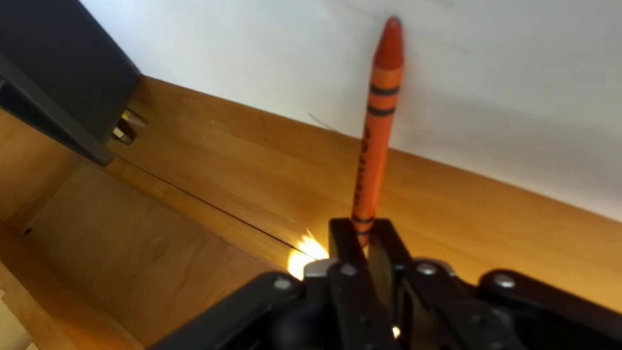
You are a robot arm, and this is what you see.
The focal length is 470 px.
So how far away from us is the spot at pixel (547,35) in this picture? Answer in a sentence.

Its depth is about 96 mm.

Is the spot at pixel (272,223) more distant from the camera than 780 mm? Return a boolean.

False

whats closer to the camera the spot at pixel (184,157) or the orange crayon at (378,128)
Answer in a sentence.

The orange crayon at (378,128) is closer to the camera.

